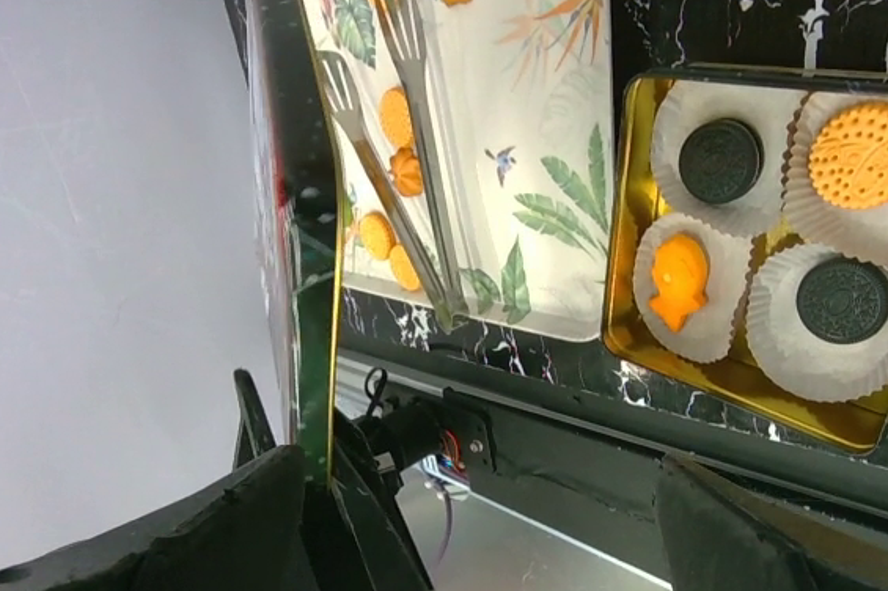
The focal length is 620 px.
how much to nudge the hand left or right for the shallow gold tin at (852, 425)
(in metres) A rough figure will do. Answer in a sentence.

The TCP must translate sideways to align with the shallow gold tin at (852, 425), by 0.20 m right.

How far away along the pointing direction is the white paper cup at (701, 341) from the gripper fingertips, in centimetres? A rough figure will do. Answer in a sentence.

Depth-wise, along the approach, the white paper cup at (701, 341) lies in front of the fingers by 18 cm.

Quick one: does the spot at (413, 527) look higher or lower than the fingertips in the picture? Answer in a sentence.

The spot at (413, 527) is lower in the picture.

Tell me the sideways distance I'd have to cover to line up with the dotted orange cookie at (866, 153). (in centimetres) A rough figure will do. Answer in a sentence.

Taken left-right from the claw, the dotted orange cookie at (866, 153) is located 19 cm right.

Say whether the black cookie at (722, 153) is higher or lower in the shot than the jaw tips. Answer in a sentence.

The black cookie at (722, 153) is higher in the shot.

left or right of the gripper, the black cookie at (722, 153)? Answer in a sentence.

Horizontally, the black cookie at (722, 153) is offset from the gripper to the right.

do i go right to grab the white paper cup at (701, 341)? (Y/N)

Y

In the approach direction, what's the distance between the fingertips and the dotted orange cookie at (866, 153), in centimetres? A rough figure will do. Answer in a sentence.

The forward distance from the fingertips along the gripper's axis to the dotted orange cookie at (866, 153) is 18 cm.

